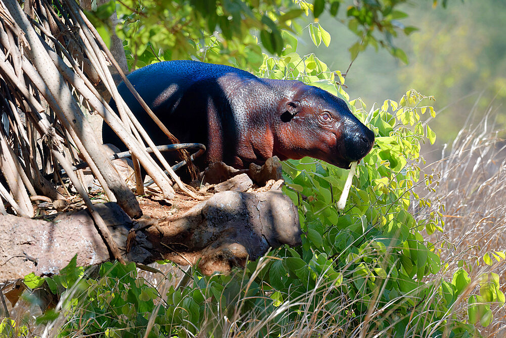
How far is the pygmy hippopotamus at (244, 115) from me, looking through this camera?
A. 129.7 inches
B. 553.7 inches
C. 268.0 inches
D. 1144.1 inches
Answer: A
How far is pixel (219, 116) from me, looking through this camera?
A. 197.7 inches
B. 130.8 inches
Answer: B
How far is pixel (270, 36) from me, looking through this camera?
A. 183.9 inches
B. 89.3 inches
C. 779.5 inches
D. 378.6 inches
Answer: B
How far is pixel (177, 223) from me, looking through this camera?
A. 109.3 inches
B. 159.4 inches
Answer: A
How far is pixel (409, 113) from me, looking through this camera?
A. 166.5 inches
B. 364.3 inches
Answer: A
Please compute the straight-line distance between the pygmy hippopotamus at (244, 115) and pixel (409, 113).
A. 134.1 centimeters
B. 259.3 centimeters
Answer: A
